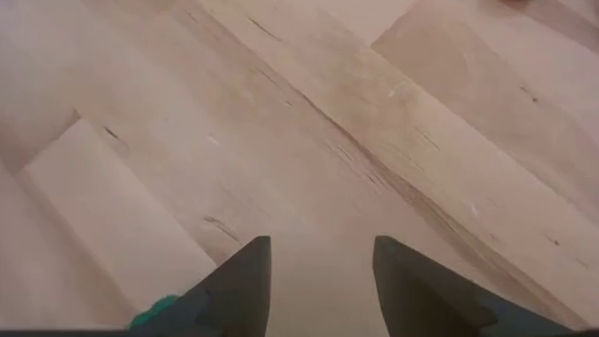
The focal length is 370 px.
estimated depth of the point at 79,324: 170 mm.
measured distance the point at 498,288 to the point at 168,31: 221 mm.
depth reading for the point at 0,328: 177 mm.
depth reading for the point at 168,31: 219 mm.
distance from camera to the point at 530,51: 205 mm.
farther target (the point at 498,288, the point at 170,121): The point at 170,121.
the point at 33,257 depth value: 181 mm.
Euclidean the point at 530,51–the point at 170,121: 199 mm.
